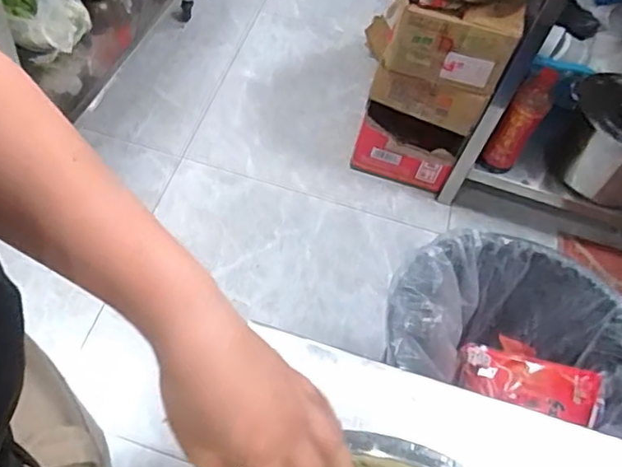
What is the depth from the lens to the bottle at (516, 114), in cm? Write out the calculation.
Opposite edges: (551, 68), (490, 171)
Physical size across the view ≈ 31.0 cm
Size in the image = √((551 − 490)² + (171 − 68)²) = 120 px
Focal length ≈ 590 px
Depth = focal length × physical size / size in the image = 590 × 31.0 / 120 = 152.4 cm
